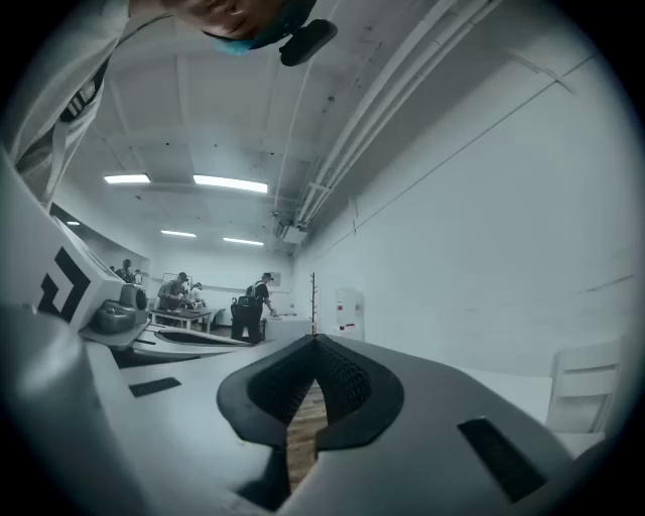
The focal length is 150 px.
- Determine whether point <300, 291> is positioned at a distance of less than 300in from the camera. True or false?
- true
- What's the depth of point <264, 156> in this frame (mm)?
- 2424mm
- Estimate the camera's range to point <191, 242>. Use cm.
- 427.5cm
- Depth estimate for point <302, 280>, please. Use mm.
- 4142mm
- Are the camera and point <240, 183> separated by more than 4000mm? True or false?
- false
